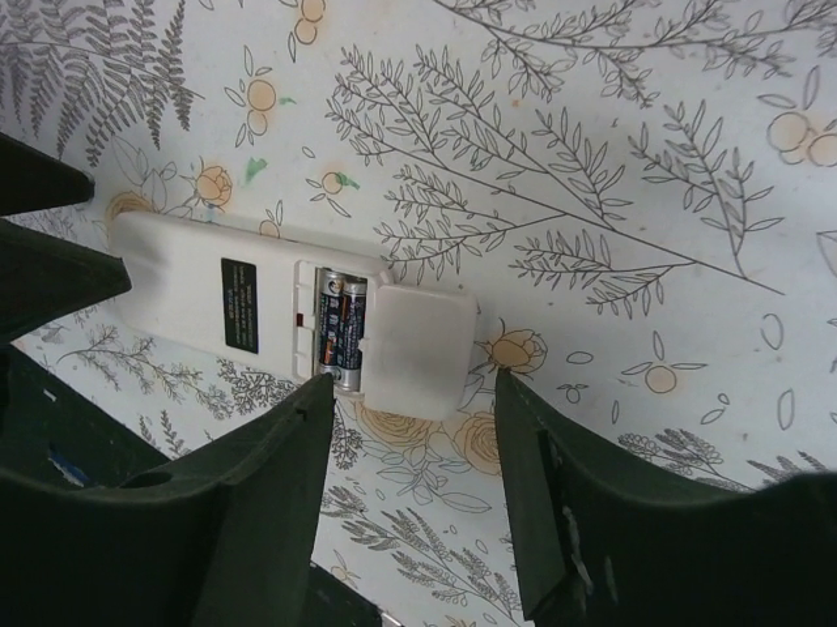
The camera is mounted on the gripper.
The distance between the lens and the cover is 181 mm.
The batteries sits 188 mm from the camera.
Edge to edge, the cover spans 39 mm.
